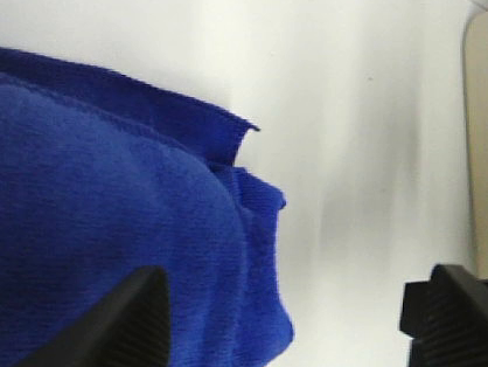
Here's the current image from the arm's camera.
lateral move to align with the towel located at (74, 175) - Left: 0.06 m.
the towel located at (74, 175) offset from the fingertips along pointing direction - 0.03 m.
